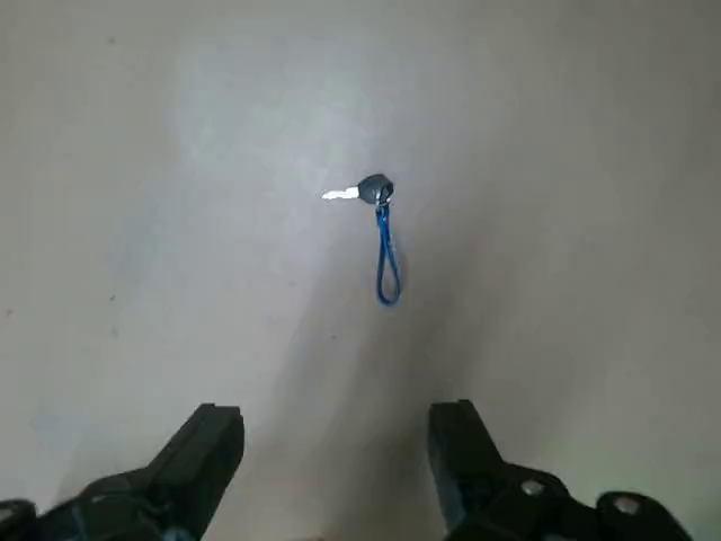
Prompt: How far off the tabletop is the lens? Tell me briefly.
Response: It's 42.7 centimetres up.

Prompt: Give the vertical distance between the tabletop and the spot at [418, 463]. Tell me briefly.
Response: It's 0.0 centimetres up.

